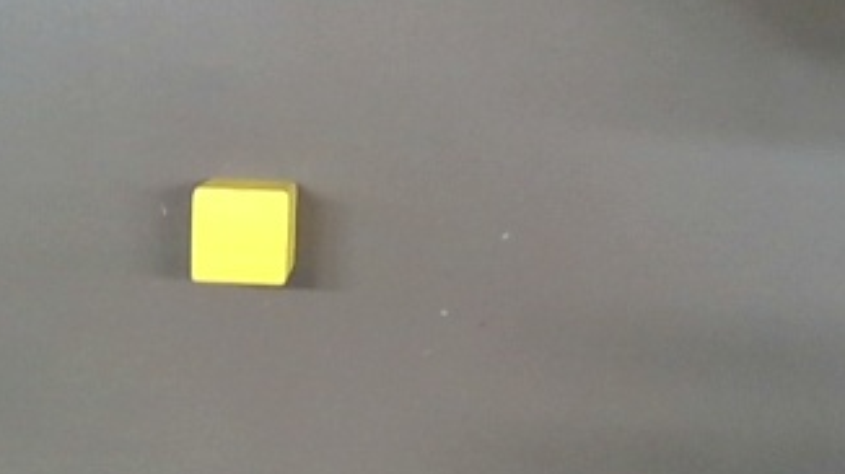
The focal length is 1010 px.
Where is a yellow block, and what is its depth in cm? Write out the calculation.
Location: (242, 234)
Opposite edges: (190, 233), (296, 233)
Apparent size = 296 − 190 = 106 px
Physical size ≈ 5.4 cm
Depth = focal length × physical size ÷ apparent size = 1010 × 5.4 ÷ 106 = 51.5 cm
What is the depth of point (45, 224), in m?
0.568
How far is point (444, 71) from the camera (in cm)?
55.0
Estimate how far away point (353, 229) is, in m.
0.564
